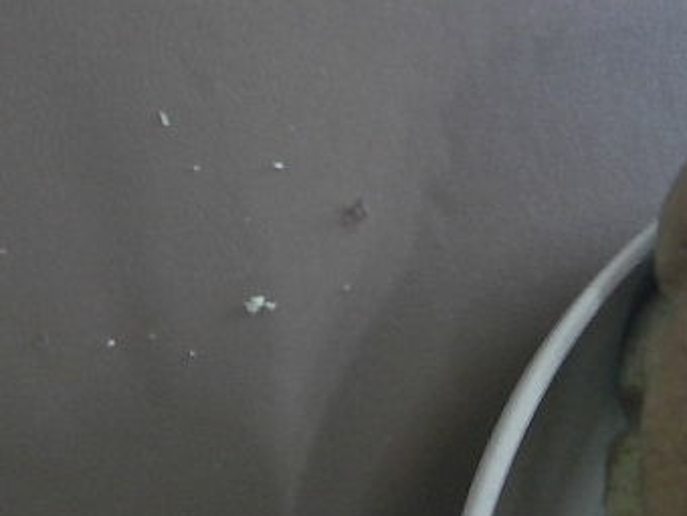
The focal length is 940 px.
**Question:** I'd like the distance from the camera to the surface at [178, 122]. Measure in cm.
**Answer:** Looking through the camera, the surface at [178, 122] is about 16.1 cm away.

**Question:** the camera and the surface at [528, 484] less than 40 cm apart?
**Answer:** yes

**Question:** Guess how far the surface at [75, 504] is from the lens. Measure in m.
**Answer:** The surface at [75, 504] is at a depth of 0.157 m.

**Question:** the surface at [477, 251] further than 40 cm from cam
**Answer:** no

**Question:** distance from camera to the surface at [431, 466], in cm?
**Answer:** In this image, the depth of the surface at [431, 466] is roughly 17.8 cm.

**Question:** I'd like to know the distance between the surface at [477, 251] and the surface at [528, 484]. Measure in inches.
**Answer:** The real-world distance between the surface at [477, 251] and the surface at [528, 484] is approximately 1.7 in.

